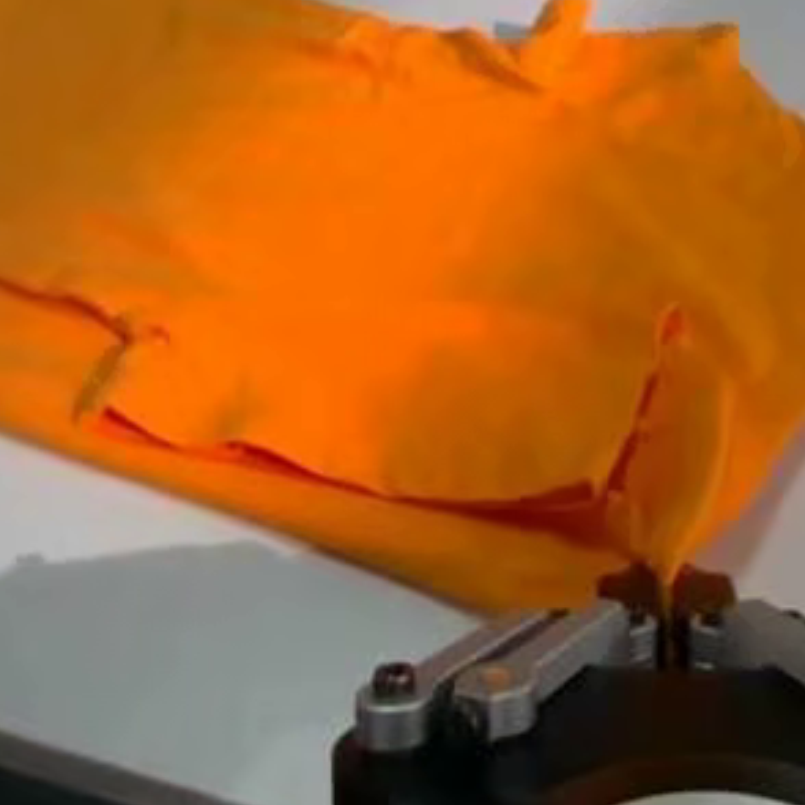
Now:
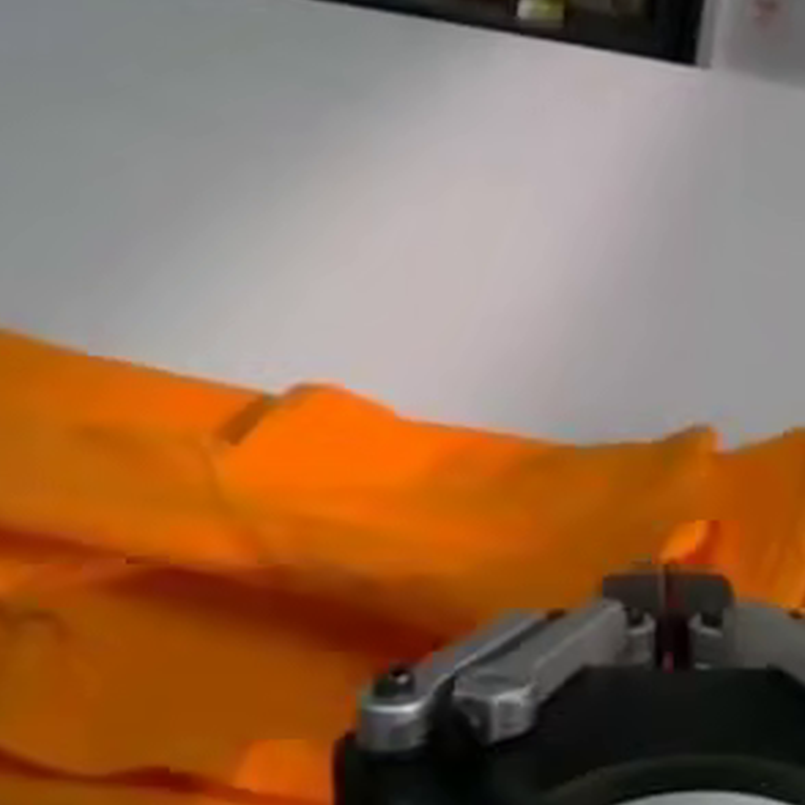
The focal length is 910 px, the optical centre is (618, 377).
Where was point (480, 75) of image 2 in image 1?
out of view
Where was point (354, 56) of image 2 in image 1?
out of view
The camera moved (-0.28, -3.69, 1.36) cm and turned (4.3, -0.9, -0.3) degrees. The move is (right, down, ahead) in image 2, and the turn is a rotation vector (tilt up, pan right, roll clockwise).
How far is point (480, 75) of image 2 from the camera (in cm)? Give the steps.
Match in image 1: out of view, so can't triangulate
Estimated depth ≈ 59.9 cm
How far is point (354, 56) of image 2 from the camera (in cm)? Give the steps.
Match in image 1: out of view, so can't triangulate
Estimated depth ≈ 60.4 cm
